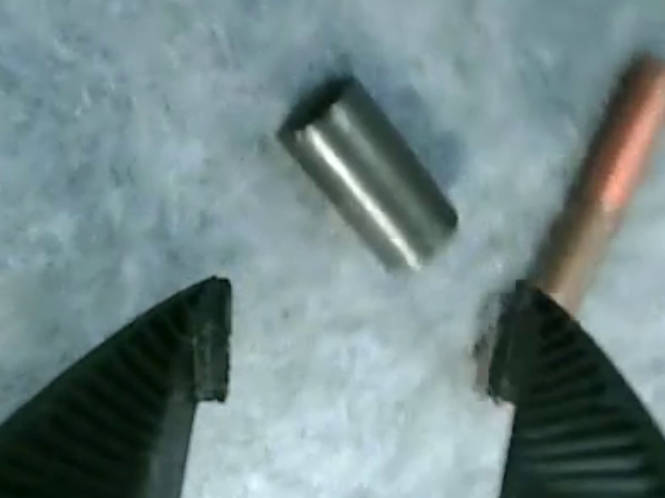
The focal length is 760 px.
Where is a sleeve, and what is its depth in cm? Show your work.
Pixel: (372, 173)
Endpoints: (306, 95), (433, 256)
Span in pixels = √((433 - 306)² + (256 - 95)²) = 205 px
Real span ≈ 3.8 cm
Depth = focal length · real span / span in pixels = 760 · 3.8 / 205 = 14.1 cm
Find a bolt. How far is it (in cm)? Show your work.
Pixel: (608, 183)
Endpoints: (581, 168), (634, 194)
Span in pixels = √((634 - 581)² + (194 - 168)²) = 59 px
Real span ≈ 1.0 cm
Depth = focal length · real span / span in pixels = 760 · 1.0 / 59 = 12.9 cm
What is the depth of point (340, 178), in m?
0.135
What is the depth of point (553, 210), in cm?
15.2
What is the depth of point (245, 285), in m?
0.162
